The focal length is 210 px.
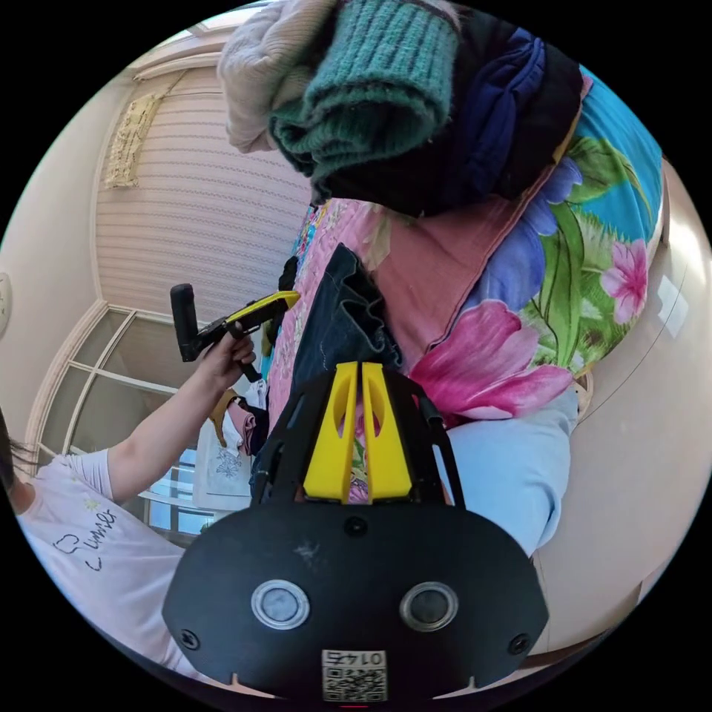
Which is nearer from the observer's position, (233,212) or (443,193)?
(443,193)

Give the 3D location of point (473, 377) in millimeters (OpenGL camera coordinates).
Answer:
(99, -13, -157)

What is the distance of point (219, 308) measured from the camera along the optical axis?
208.6cm

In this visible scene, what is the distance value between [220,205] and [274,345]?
150.3 cm

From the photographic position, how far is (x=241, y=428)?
968mm

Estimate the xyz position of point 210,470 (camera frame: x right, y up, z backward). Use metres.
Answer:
(-1.178, -0.878, -1.304)

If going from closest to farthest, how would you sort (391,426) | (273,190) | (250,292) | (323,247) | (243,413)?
(391,426) → (323,247) → (243,413) → (273,190) → (250,292)

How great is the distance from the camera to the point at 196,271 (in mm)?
1691

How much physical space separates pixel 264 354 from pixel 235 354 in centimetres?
157.4

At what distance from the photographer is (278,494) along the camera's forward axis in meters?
0.06

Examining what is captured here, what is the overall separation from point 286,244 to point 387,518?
2.34 m

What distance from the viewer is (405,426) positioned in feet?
0.26

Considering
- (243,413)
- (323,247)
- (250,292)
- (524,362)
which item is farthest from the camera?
(250,292)

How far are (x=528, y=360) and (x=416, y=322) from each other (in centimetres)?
11.1

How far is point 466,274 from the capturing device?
0.15 meters

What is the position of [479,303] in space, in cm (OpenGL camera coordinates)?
(9.8, 4.6, -14.2)

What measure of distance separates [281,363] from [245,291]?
65.02 inches

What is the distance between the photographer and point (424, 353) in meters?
0.19

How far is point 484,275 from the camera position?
135mm

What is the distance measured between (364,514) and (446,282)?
0.18m

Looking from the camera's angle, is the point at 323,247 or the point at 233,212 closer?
the point at 323,247

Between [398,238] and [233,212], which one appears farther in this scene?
[233,212]

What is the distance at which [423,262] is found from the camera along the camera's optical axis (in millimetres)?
192
